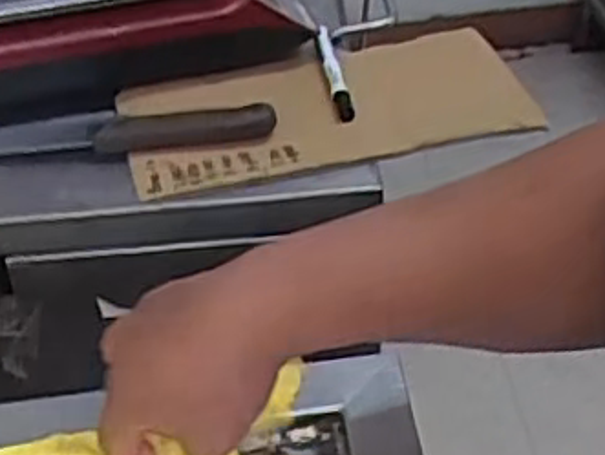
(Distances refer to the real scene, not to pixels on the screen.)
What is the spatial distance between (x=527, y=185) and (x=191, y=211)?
0.333 meters

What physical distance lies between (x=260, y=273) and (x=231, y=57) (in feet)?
1.397

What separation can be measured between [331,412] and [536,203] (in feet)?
0.682

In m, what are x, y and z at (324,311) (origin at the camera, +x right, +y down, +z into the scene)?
(0.011, 0.041, 0.496)

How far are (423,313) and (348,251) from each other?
0.161ft

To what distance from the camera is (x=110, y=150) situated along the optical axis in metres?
0.798

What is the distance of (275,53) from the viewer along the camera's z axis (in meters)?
0.904

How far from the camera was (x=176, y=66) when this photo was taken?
86.9 cm

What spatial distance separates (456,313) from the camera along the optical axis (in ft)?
1.668

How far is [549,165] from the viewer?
1.614 feet

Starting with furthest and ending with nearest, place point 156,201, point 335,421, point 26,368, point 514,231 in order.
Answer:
point 26,368, point 156,201, point 335,421, point 514,231

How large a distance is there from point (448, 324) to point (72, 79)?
0.470 metres

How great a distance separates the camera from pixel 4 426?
0.634 metres

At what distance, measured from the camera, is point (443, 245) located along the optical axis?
490 millimetres

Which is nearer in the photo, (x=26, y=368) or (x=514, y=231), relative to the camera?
(x=514, y=231)

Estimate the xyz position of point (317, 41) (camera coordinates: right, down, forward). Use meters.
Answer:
(0.013, -0.166, 0.911)

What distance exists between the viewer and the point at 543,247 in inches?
19.23

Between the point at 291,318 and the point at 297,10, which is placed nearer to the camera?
the point at 291,318

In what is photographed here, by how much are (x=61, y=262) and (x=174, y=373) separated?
11.83 inches

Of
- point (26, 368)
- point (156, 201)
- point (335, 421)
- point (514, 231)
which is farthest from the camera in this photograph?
point (26, 368)

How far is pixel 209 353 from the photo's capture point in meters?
0.499

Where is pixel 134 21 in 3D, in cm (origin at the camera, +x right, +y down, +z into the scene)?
(-13.8, -17.0, 83.5)

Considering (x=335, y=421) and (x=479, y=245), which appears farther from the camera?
(x=335, y=421)
